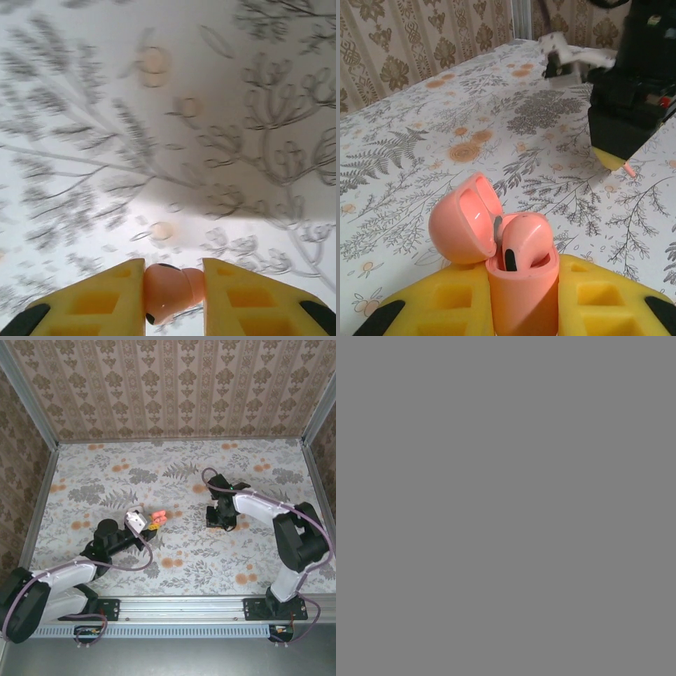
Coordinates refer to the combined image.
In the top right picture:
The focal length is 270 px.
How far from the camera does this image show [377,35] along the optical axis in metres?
0.535

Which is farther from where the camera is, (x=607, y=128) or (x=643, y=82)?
(x=607, y=128)

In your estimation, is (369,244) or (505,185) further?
(505,185)

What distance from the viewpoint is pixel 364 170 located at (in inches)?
14.47

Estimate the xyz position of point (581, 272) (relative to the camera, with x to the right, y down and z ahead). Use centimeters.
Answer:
(2.0, 2.9, 7.4)

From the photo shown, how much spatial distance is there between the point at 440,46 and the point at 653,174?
1.824 ft

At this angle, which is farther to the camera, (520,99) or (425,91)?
(425,91)

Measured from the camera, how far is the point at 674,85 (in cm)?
20.5

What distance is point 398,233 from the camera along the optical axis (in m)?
0.280

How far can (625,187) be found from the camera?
0.972ft

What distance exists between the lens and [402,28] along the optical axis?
566mm

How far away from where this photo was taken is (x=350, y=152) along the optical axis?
406 millimetres

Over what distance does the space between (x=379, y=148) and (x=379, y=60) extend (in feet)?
0.812

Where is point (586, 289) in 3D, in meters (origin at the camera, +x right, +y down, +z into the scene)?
(0.020, 0.031, 0.068)

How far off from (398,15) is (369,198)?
0.415 meters

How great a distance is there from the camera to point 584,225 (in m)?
0.263

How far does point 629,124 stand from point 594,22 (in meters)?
0.590
